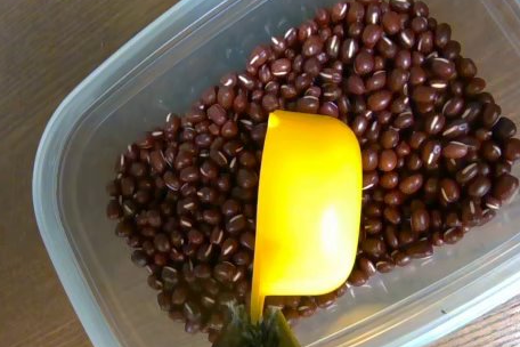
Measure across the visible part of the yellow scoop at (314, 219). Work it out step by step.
True span ≈ 2.9 cm
Opposite edges: (256, 215), (358, 223)
Apparent span = √((358 - 256)² + (223 - 215)²) = 102 px
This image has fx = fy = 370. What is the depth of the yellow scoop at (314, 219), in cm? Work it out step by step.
Depth = focal length · true span / apparent span = 370 · 2.9 / 102 = 10.5 cm
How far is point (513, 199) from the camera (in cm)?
11.4
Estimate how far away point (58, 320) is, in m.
0.206
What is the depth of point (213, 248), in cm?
13.6
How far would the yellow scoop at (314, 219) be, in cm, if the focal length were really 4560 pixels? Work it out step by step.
Depth = focal length · true span / apparent span = 4560 · 2.9 / 102 = 129.6 cm
